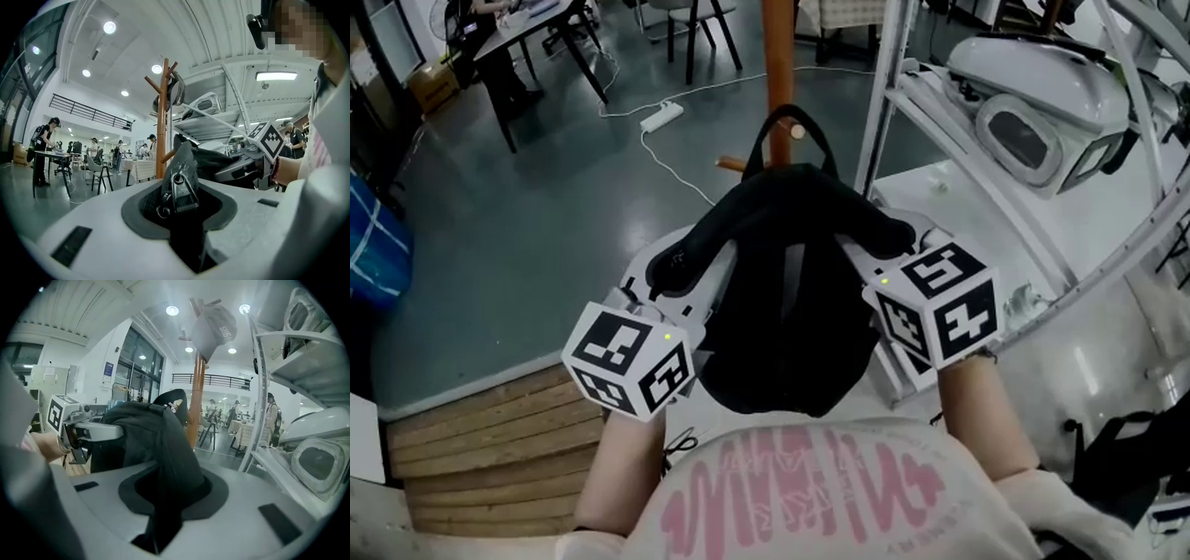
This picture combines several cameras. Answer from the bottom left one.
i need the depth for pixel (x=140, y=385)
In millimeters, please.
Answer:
I'd say 3947 mm.
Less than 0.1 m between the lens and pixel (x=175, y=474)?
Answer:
Yes
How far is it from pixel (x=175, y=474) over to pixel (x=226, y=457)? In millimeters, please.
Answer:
roughly 1948 mm
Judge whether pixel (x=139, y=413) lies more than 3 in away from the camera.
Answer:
Yes
